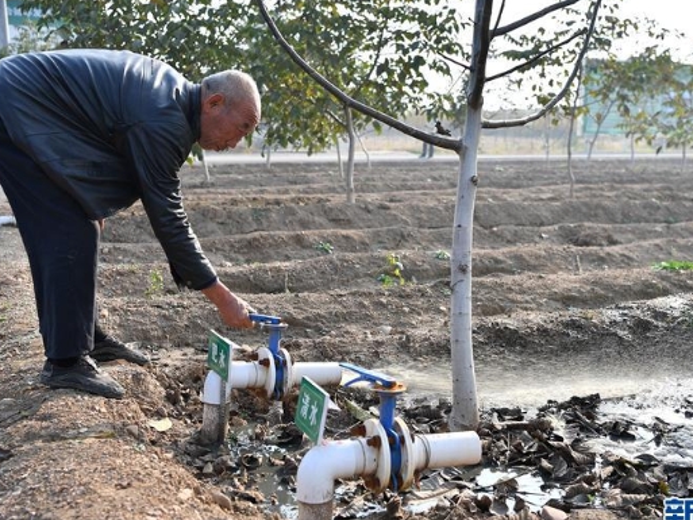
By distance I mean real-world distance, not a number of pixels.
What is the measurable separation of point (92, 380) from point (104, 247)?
5364mm

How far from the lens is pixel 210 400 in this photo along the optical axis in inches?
150

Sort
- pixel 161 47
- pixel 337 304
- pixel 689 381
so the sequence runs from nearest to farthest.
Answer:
pixel 689 381
pixel 337 304
pixel 161 47

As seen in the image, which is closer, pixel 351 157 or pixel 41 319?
pixel 41 319

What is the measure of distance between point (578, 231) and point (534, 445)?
7.73 meters

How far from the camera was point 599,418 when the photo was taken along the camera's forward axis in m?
4.63

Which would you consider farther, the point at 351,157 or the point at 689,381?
the point at 351,157

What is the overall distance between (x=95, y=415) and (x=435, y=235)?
7.70m

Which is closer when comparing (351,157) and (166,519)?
(166,519)

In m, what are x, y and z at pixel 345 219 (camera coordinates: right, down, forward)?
(-0.02, -0.57, 12.04)

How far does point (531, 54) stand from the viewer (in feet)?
15.1

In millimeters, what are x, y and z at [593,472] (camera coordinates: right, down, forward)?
(1080, 926, 3685)

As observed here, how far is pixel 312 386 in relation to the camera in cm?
283

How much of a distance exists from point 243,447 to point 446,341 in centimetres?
214

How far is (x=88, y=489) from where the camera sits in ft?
9.60

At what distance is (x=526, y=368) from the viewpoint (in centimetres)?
563

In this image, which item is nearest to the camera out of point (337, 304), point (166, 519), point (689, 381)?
point (166, 519)

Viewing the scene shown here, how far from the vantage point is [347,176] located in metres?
12.6

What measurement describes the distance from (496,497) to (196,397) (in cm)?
189

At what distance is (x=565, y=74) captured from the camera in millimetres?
12361

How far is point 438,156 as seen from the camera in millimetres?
35724

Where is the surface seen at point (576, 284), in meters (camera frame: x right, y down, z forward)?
(2.05, 0.22, 7.54)

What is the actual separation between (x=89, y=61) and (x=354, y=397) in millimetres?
2288
